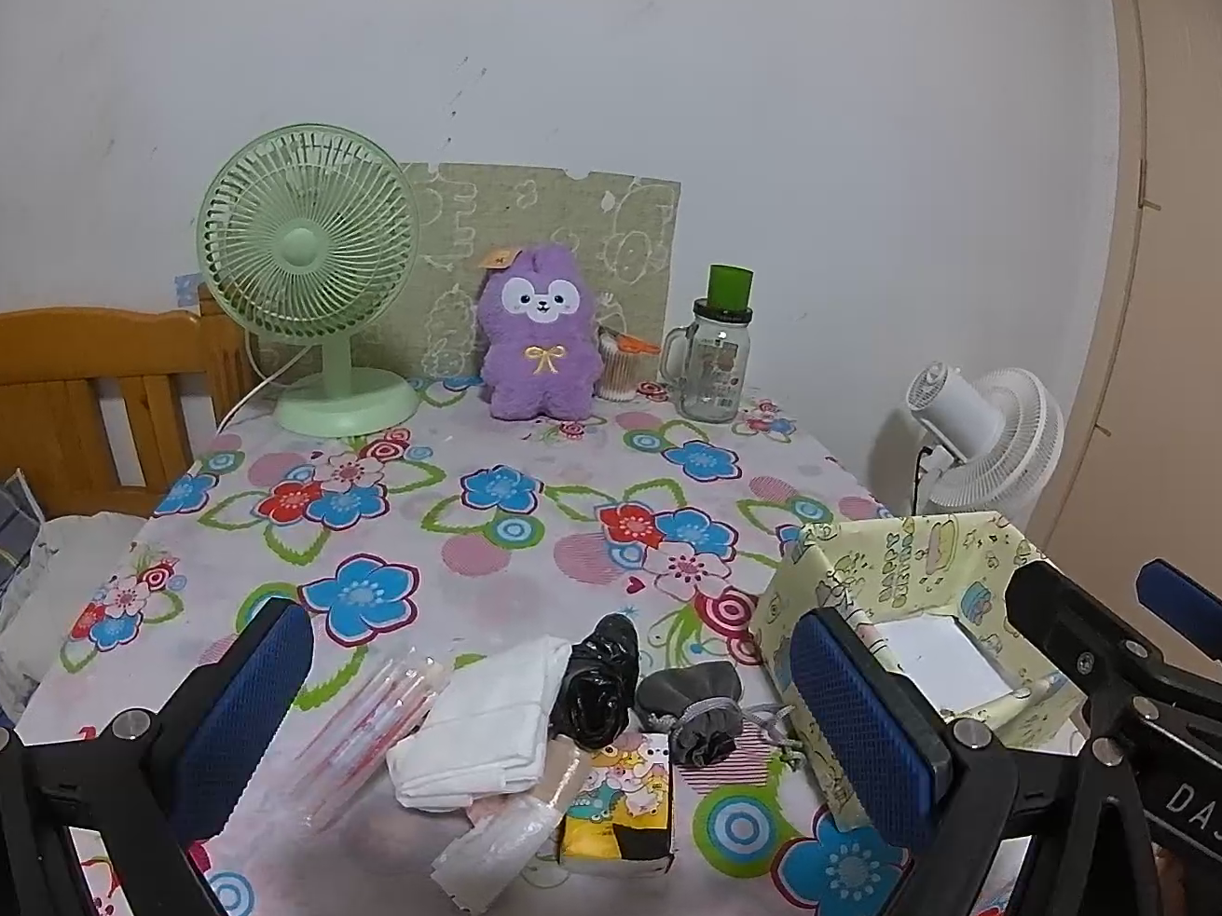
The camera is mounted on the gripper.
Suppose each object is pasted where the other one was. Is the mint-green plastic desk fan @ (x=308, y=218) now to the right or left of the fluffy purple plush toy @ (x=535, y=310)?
right

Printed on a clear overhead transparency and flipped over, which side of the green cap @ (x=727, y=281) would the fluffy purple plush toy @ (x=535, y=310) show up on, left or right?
right

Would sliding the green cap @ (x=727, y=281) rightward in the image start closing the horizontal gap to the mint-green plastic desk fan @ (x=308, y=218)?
no

